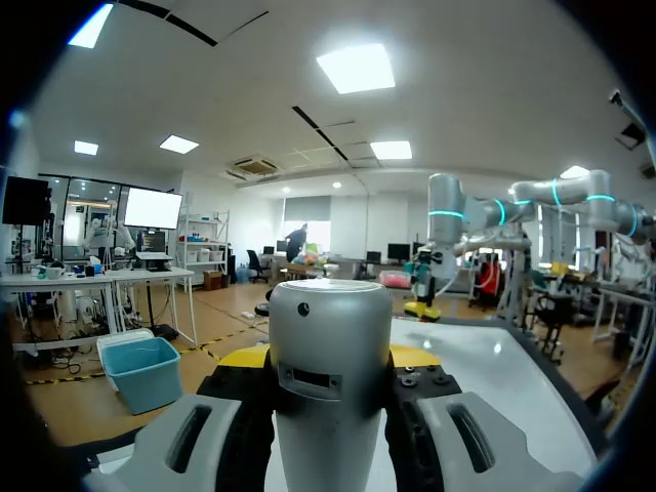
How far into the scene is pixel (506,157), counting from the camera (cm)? Pixel (506,157) sits about 240.9 centimeters away.
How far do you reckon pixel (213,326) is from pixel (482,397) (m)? Approximately 2.696 meters.
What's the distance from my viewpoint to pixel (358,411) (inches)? Somewhere near 2.7 inches.
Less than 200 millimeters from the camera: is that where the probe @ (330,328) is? Yep
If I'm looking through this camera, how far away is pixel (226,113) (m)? Somewhere near 2.056 meters.
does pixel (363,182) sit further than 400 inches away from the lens Nope
